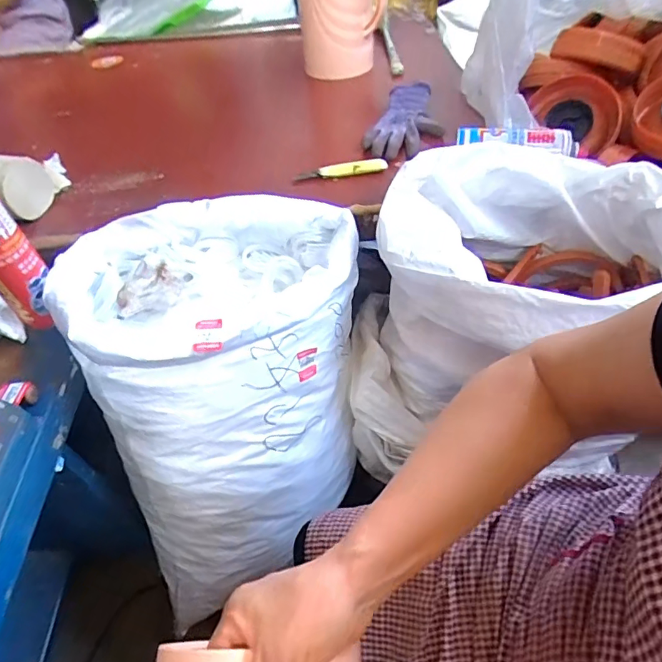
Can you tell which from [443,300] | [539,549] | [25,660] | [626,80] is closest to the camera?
[539,549]

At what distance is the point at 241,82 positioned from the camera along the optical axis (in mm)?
953

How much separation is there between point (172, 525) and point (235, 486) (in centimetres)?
12.5

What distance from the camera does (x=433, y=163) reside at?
0.536 metres

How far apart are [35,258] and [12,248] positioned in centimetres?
3.0

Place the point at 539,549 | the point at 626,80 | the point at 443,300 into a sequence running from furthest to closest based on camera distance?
the point at 626,80
the point at 443,300
the point at 539,549

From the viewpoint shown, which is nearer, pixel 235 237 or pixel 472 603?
pixel 472 603

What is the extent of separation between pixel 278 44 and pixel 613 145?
1.864ft

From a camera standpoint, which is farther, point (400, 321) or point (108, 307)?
point (400, 321)

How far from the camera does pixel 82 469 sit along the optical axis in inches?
24.74

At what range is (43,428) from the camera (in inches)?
20.40

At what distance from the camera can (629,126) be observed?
558mm

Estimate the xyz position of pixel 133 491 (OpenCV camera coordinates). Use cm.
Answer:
(-27.4, 22.3, 66.6)

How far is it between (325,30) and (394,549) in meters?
0.691

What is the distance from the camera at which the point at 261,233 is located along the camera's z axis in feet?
2.146

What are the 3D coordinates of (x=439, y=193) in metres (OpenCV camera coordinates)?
(0.130, -0.165, 0.573)

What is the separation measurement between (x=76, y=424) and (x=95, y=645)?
452 mm

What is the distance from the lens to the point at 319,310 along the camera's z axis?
0.579 meters

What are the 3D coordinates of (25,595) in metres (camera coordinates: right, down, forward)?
(-0.475, 0.411, 0.744)

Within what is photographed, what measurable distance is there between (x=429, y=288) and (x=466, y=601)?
12.43 inches

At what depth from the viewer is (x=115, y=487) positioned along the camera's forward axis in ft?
2.164

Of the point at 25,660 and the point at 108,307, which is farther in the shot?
the point at 25,660

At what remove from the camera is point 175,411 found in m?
0.543
